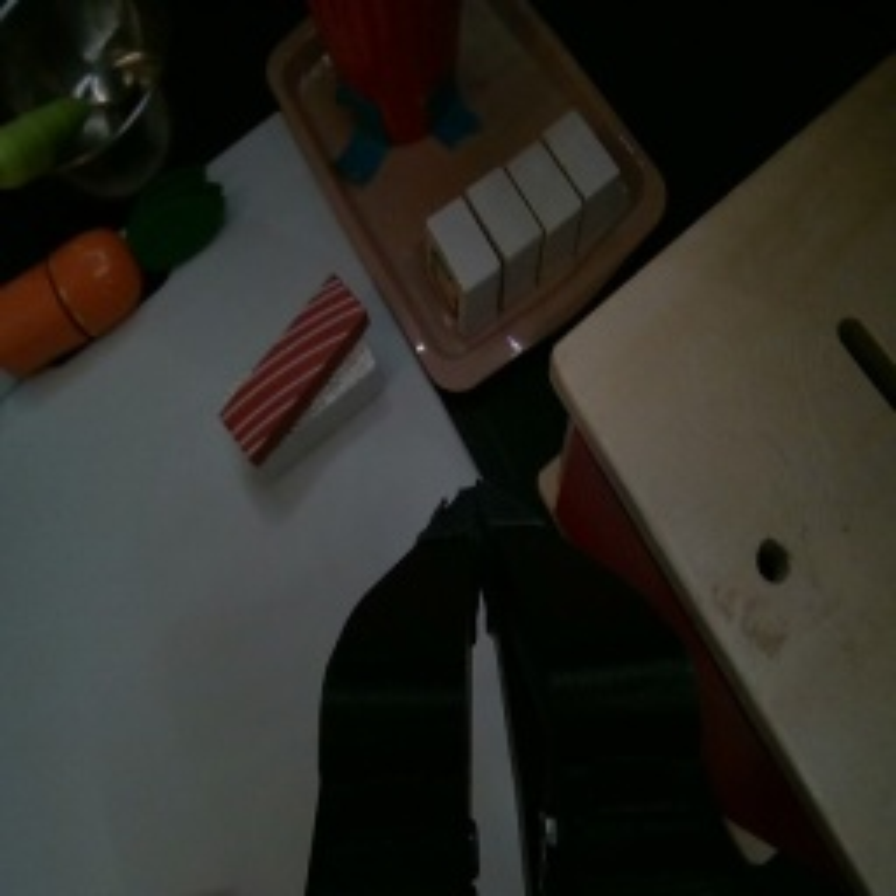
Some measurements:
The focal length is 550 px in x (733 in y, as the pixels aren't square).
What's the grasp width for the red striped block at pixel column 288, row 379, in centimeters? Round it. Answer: 3cm.
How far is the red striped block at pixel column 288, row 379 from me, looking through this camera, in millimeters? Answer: 265mm.
